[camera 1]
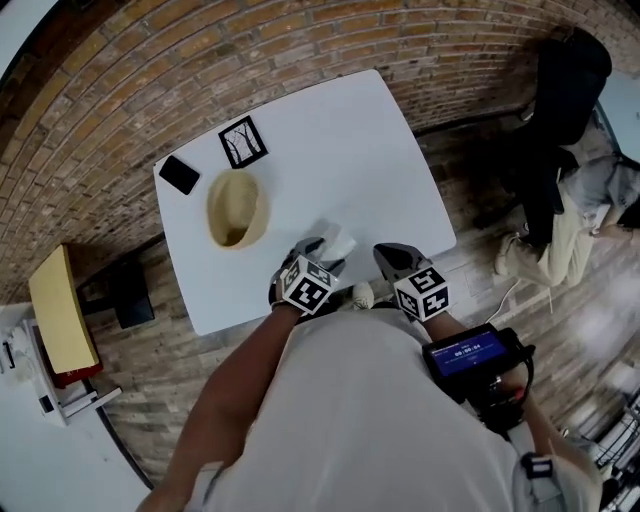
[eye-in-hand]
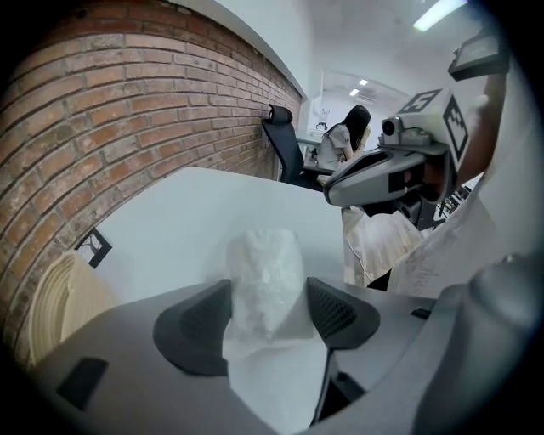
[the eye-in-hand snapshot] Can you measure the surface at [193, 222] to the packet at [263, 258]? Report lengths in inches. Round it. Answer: Looks like 9 inches.
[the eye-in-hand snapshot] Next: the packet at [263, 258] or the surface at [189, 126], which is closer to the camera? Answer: The packet at [263, 258] is in front.
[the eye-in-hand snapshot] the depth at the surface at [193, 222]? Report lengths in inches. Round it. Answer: The camera is 10 inches from the surface at [193, 222].
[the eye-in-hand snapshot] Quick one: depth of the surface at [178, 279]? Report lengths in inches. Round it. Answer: It's roughly 6 inches from the lens.
